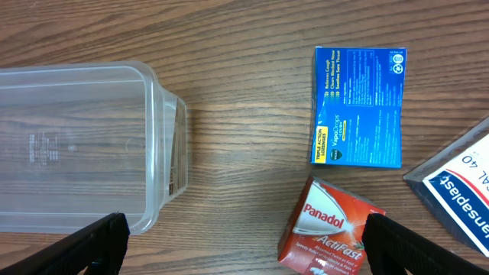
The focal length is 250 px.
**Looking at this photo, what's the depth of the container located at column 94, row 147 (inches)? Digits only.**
11.9

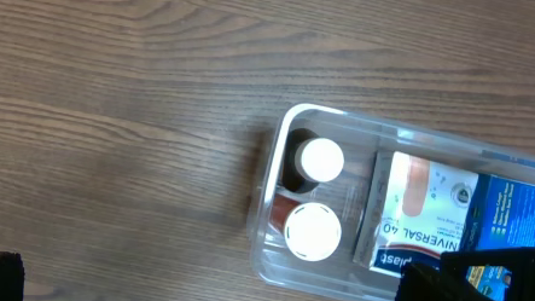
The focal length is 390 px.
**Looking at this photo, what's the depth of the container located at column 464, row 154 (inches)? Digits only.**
11.9

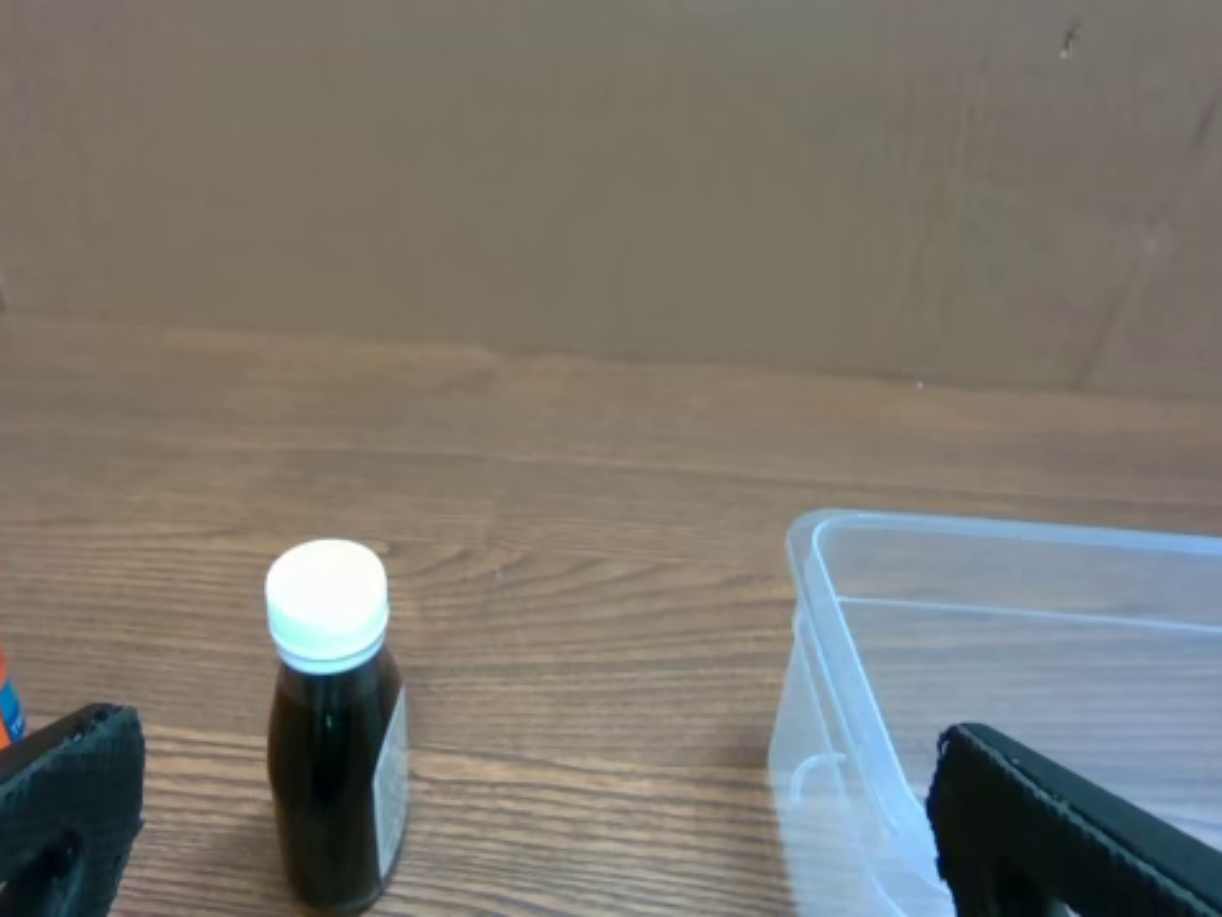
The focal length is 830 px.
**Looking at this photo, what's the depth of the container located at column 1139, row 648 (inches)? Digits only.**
11.1

